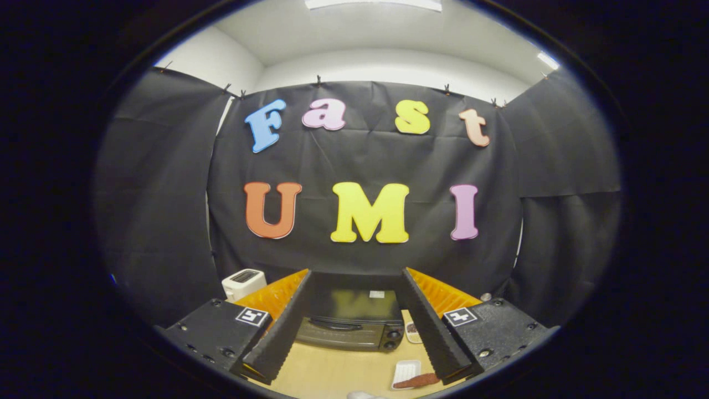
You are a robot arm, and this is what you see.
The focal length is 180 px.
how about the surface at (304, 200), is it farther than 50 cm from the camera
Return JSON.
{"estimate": true}
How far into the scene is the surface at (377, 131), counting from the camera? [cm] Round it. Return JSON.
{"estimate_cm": 83}
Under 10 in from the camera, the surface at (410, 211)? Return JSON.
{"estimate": false}
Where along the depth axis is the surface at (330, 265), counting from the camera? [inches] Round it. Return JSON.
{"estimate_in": 31}
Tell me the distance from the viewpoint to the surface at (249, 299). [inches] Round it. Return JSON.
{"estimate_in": 3}
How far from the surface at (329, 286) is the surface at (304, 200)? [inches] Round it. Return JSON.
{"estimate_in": 19}
